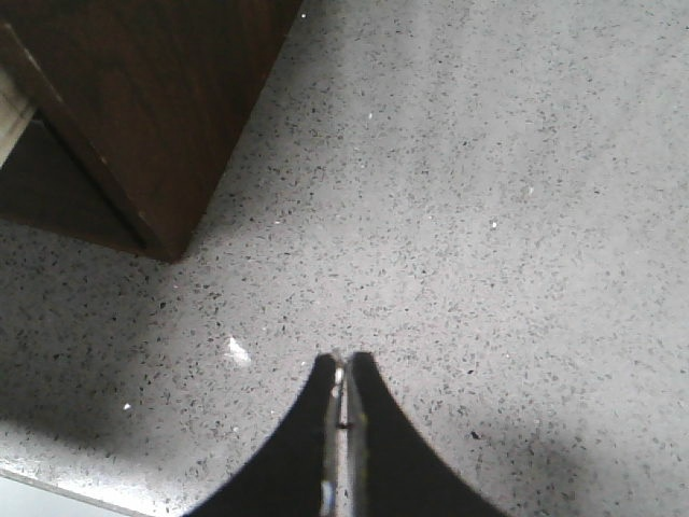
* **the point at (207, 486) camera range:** 23.3 cm
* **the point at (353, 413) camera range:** 9.3 cm
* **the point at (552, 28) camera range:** 35.3 cm
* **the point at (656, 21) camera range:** 35.5 cm
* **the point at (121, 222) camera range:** 24.1 cm
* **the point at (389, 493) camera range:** 6.7 cm
